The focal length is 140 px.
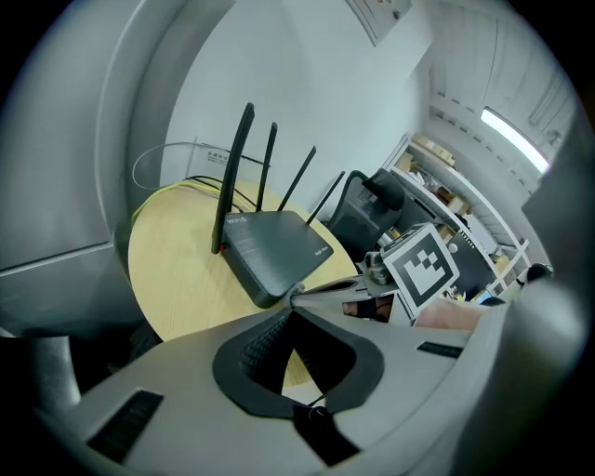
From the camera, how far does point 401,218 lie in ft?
4.670

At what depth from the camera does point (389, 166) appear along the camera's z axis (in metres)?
1.607

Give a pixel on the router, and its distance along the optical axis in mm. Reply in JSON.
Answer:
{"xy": [275, 246], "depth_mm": 254}

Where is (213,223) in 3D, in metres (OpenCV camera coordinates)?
(-0.172, -0.022, 0.268)

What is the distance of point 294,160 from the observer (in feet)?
2.064

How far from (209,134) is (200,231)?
0.354 meters

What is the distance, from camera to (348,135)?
0.696 meters

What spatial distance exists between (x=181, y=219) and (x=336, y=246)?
0.475 metres

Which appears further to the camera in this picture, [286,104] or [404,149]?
[404,149]

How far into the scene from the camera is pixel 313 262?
0.280 m

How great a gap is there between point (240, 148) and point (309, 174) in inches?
26.72

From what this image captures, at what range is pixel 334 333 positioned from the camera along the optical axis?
0.207ft

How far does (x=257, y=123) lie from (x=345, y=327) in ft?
1.937

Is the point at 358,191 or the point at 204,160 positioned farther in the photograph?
the point at 358,191

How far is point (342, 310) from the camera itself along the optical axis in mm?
140

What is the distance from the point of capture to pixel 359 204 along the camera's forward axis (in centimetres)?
93.5

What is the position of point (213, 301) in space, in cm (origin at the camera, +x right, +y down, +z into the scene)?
(-11.2, 9.3, 16.5)

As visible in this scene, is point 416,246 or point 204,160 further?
point 204,160
